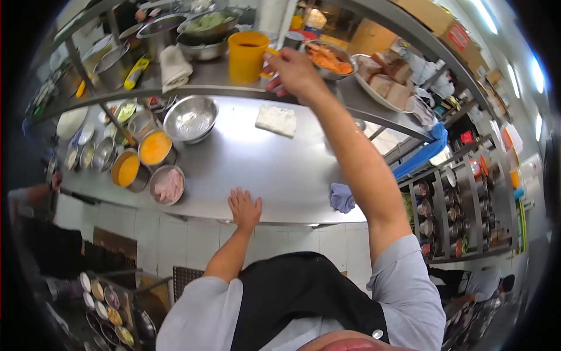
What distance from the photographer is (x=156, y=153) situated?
24.13 inches

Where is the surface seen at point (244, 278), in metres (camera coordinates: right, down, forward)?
(-0.084, 0.218, 0.335)

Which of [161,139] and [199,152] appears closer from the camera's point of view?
[161,139]

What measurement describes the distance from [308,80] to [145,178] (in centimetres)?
81.9

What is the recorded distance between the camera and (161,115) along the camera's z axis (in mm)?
770

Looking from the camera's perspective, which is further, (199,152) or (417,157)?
(199,152)

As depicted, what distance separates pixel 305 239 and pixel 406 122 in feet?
4.818

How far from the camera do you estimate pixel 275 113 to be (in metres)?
0.925

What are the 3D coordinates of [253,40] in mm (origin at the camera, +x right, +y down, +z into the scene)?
(-59, -267, 277)

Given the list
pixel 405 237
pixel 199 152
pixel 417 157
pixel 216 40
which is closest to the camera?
pixel 405 237

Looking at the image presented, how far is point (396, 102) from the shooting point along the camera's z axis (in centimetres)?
38.4

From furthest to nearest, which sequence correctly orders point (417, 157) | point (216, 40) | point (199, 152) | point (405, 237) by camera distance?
point (199, 152)
point (417, 157)
point (216, 40)
point (405, 237)

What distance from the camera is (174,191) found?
0.649m

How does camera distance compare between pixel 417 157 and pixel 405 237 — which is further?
pixel 417 157

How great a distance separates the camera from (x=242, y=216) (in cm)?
67.4

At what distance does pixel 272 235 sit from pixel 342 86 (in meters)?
1.373

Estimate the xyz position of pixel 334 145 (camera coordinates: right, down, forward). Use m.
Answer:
(0.092, -0.056, 0.312)

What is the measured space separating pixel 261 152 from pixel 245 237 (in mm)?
442

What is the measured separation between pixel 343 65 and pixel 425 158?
19.57 inches

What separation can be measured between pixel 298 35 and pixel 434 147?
0.622m

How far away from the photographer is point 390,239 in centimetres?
25.2

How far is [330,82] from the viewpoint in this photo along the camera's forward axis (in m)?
0.443

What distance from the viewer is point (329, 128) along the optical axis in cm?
30.1
